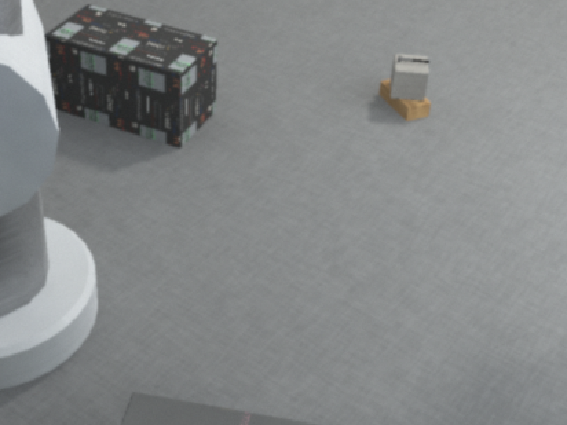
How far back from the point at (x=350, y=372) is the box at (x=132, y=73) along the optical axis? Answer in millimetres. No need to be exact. 155 mm
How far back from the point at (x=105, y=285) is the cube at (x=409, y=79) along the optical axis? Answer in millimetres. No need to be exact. 171 mm
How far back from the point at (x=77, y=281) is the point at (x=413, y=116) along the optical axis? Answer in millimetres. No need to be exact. 233 mm
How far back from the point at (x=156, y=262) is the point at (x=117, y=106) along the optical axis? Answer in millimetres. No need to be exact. 112 mm
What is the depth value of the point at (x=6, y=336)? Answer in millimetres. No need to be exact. 585 mm
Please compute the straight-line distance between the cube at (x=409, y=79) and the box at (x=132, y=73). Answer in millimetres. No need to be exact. 238 mm
